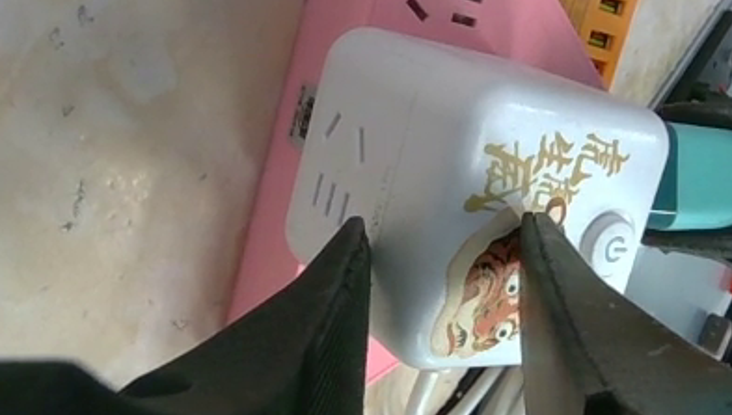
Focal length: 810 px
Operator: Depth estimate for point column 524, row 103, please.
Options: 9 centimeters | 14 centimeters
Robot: 14 centimeters
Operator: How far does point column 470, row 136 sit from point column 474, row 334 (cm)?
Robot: 4 centimeters
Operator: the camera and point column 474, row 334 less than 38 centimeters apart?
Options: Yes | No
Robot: Yes
